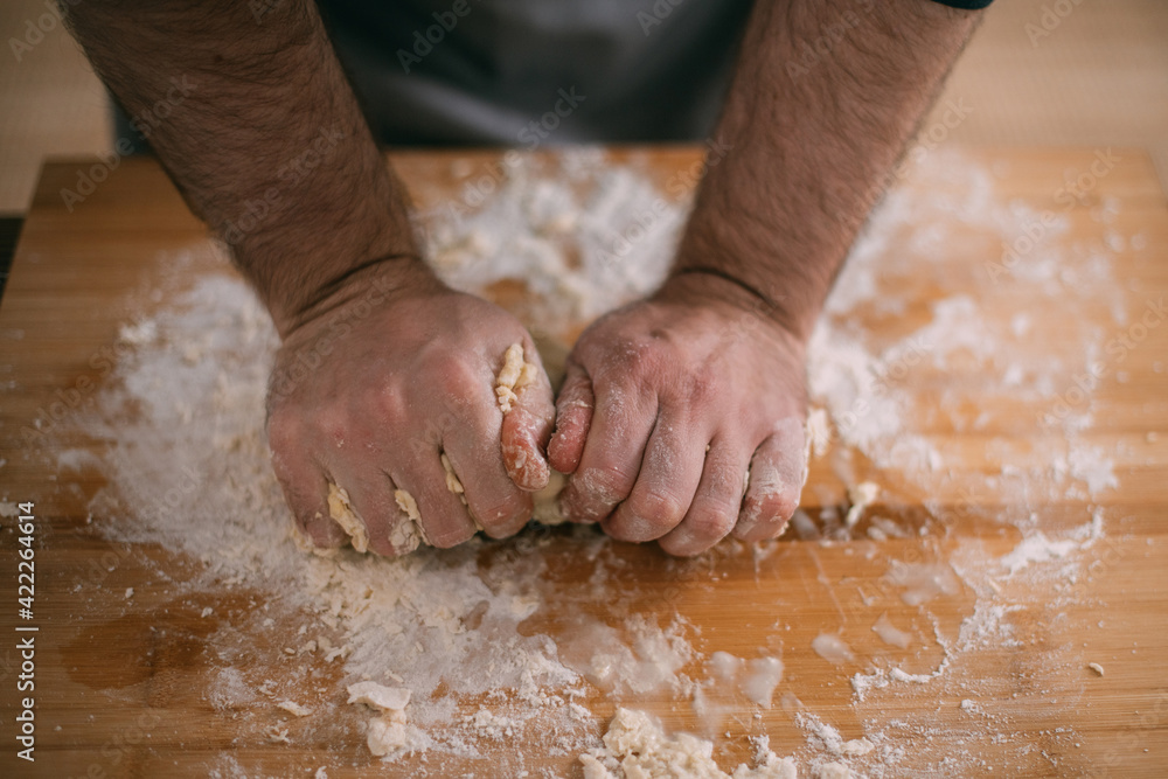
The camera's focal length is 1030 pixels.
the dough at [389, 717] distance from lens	14 in
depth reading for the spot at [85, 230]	20 in
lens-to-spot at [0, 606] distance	15 in
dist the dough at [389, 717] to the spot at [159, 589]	4 in
